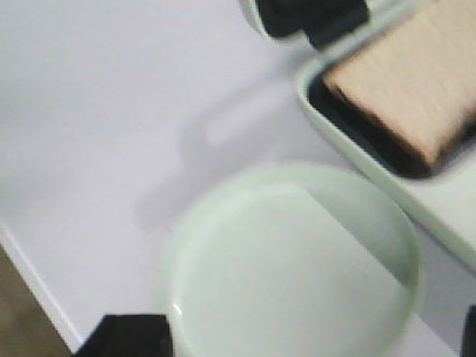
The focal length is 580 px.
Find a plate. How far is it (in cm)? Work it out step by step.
Pixel: (292, 277)
Opposite edges: (167, 306), (420, 255)
Apparent span = √((420 − 167)² + (306 − 255)²) = 258 px
Physical span ≈ 17.6 cm
Depth = focal length × physical span / apparent span = 580 × 17.6 / 258 = 39.6 cm
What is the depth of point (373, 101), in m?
0.388
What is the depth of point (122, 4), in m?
0.584
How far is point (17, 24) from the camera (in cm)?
58.7
